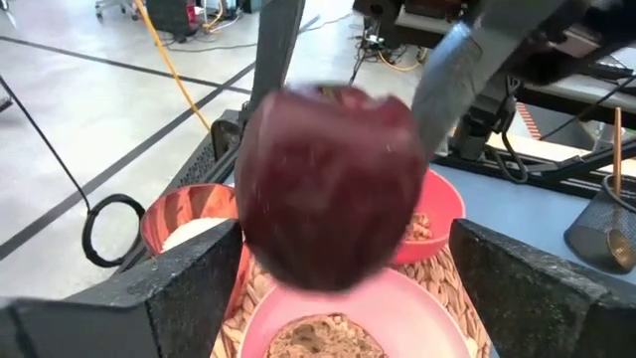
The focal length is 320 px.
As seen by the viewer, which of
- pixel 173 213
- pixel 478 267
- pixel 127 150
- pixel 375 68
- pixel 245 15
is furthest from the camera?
pixel 245 15

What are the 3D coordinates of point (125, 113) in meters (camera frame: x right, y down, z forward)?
(-1.348, -0.472, 2.204)

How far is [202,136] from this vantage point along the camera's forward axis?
206.9 cm

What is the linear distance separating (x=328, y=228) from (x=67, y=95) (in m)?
2.97

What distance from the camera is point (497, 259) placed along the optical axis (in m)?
0.08

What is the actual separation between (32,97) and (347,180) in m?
3.04

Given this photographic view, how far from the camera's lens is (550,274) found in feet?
0.22

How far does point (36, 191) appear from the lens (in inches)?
61.84

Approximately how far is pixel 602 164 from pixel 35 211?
2.03m

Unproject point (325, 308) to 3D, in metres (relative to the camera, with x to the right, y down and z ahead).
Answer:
(0.005, 0.127, 0.323)

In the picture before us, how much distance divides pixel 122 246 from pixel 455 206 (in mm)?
1410

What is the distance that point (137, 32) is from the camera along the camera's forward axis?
11.456ft

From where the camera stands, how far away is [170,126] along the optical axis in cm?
213.1

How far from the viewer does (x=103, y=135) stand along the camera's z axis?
198.7 cm

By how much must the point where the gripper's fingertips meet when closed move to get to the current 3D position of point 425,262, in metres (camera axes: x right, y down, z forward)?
(0.116, 0.077, 0.274)

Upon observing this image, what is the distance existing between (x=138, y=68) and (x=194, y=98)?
76.7cm

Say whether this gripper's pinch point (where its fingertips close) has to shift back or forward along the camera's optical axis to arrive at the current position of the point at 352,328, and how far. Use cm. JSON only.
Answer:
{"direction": "forward", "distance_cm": 17.8}

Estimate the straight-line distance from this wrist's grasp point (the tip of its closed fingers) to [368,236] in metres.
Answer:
0.01

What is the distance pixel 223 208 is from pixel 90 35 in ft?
13.34

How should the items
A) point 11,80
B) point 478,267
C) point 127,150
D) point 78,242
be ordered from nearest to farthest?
1. point 478,267
2. point 78,242
3. point 127,150
4. point 11,80

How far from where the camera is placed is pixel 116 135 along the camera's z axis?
1998mm

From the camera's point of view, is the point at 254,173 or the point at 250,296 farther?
the point at 250,296

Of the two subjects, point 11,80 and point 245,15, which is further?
point 245,15

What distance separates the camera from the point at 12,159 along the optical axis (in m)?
1.73

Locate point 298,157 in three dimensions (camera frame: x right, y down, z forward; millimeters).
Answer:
(-6, -7, 90)

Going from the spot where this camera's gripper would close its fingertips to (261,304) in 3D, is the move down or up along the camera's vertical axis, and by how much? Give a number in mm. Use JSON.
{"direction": "down", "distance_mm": 93}

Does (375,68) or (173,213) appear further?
(375,68)
